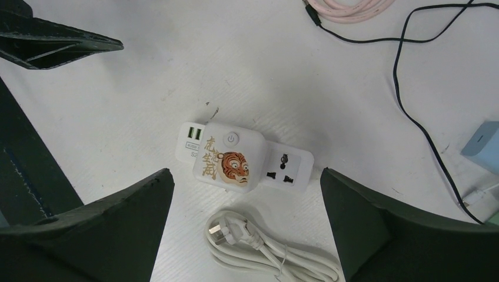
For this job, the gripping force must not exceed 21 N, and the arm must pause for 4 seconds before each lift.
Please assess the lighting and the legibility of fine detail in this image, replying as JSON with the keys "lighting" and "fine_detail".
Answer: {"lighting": "somewhat dim and soft", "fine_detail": "limited, with small print difficult to read"}
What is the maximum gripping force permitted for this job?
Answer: The maximum gripping force permitted is 21 N.
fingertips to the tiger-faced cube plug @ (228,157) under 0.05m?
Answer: No.
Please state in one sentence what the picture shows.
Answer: The picture shows a white power strip with a tiger design and a coiled white cable on a pale surface, viewed from above between dark gripper fingers.
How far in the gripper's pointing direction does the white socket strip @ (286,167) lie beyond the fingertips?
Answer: About 0.065m.
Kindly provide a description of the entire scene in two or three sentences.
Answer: A white power strip bearing a cartoon tiger and orange-brown lettering lies near the centre of a pale surface, with a coiled white cable and plug below it. A thin black cable runs down the right side, near a light blue object at the edge, and part of a pink coil is visible at the top. Dark gripper fingers extend into the view from the lower left and lower right.
